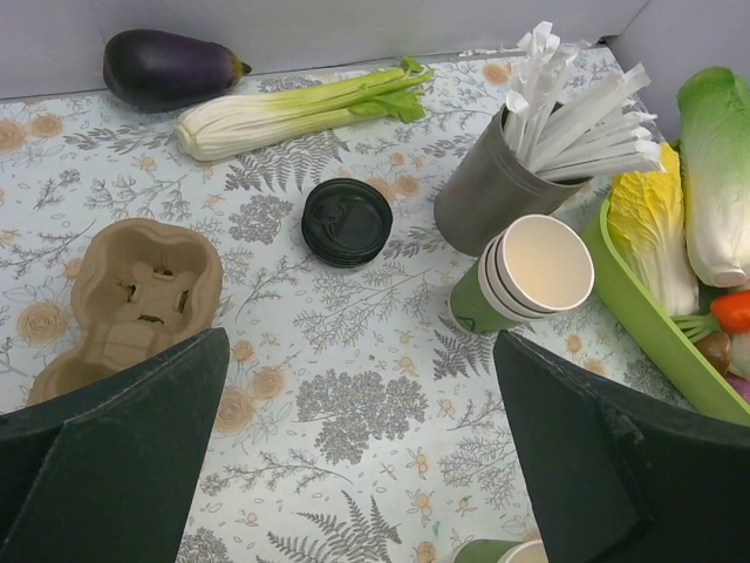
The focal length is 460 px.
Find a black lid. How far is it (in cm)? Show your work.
Position in the image: (347, 217)
Endpoints: (306, 203), (385, 242)
Span in pixels = sqrt((385 - 306)^2 + (242 - 203)^2) = 88 px
Physical span: about 9.0 cm
Distance = focal length * physical span / span in pixels = 460 * 9.0 / 88 = 47.0 cm
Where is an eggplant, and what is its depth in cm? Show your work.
Position in the image: (157, 70)
Endpoints: (103, 70), (250, 70)
Span in pixels = 250 - 103 = 147 px
Physical span: about 15.2 cm
Distance = focal length * physical span / span in pixels = 460 * 15.2 / 147 = 47.6 cm
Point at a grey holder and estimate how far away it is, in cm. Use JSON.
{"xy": [490, 190], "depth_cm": 44.9}
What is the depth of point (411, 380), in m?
0.47
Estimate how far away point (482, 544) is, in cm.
39.7
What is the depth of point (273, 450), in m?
0.42
